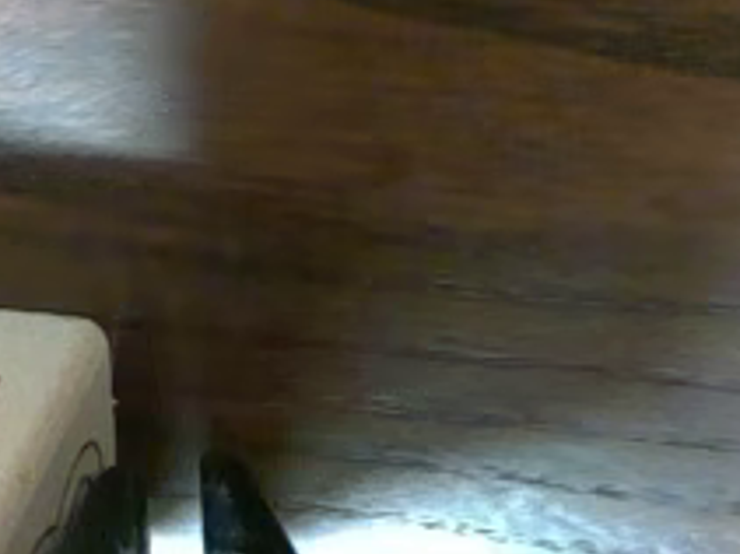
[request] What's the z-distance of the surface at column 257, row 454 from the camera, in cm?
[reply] 9.7 cm
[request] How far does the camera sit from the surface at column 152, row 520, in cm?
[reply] 10.1 cm
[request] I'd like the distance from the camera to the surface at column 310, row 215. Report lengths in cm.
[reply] 8.7 cm
